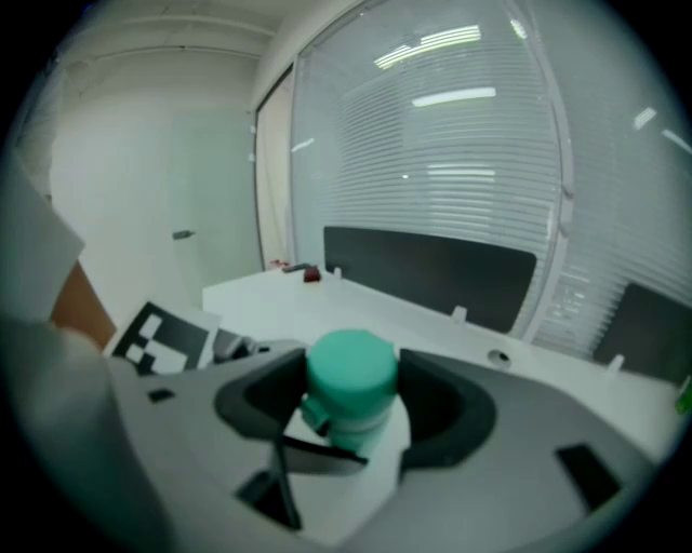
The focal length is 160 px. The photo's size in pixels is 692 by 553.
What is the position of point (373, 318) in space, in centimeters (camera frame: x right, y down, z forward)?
(7.7, 14.3, 49.1)

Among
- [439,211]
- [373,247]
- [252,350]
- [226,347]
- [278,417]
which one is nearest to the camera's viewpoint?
[278,417]

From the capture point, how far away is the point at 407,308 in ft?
1.753

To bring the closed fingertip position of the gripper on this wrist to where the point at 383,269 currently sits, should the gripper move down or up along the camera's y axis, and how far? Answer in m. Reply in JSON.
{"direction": "up", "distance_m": 0.063}

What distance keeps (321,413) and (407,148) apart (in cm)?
66.1

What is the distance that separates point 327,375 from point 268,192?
2363mm

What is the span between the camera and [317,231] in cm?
89.1

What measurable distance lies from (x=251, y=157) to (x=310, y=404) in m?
2.187

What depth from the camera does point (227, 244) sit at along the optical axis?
1504 millimetres

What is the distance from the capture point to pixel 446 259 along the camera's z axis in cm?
43.1

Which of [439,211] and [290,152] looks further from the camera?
[290,152]

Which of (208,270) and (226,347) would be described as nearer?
(226,347)

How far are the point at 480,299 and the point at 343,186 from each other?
68.3 centimetres

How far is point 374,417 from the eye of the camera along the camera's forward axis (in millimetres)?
73

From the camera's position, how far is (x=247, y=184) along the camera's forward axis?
148.8 cm

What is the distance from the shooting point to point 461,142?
0.337 m

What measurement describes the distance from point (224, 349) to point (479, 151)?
0.632 m

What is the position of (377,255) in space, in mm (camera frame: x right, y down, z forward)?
(108, -63, 597)

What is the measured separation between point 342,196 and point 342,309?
0.504m

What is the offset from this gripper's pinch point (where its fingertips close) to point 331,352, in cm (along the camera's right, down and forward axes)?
(-0.3, -0.7, -2.0)

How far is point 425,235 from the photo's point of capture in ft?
1.492

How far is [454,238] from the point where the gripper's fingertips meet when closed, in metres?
0.446

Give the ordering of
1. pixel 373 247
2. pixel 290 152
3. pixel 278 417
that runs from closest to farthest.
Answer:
pixel 278 417 < pixel 373 247 < pixel 290 152

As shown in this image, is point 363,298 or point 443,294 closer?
point 443,294

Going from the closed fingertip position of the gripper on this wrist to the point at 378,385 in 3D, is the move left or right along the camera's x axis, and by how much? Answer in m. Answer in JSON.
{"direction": "right", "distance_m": 0.022}

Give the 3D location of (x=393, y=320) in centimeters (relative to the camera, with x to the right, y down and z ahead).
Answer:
(13.5, 14.7, 47.7)

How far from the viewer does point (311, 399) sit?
0.078 metres
